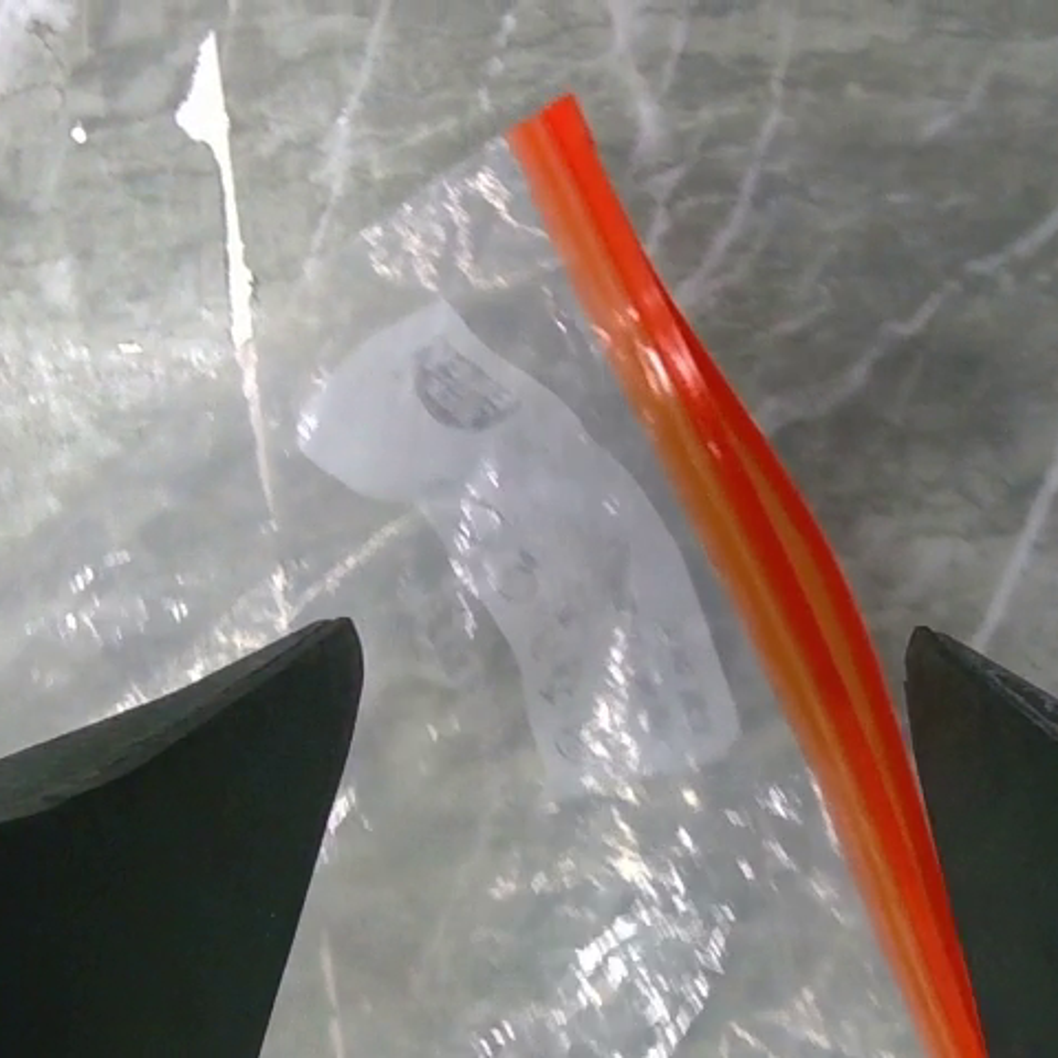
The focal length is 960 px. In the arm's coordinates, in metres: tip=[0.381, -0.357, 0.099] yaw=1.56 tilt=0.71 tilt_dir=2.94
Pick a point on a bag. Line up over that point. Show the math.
Bag: pixel (488, 479)
Where the gripper would land: (591, 539)
Offset right in the image ≈ -0.024 m
Offset up in the image ≈ 0.015 m
Image right, in the arm's axes = (cos(yaw), sin(yaw)) = (cos(1.56), sin(1.56)) = (0.011, 1.000)
Image up, in the arm's axes = (-sin(yaw), cos(yaw)) = (-1.000, 0.011)
Move = offset right * image right + offset up * image up = -0.024 * (0.011, 1.000) + 0.015 * (-1.000, 0.011) = (-0.015, -0.024) m
New position = tip + move = (0.381, -0.357) + (-0.015, -0.024) = (0.366, -0.381) m
Length of the move = sqrt((-0.015)^2 + (-0.024)^2) = 0.028 m
Lined up before the move (within 0.02 m)? 0.028 >= 0.02, so no
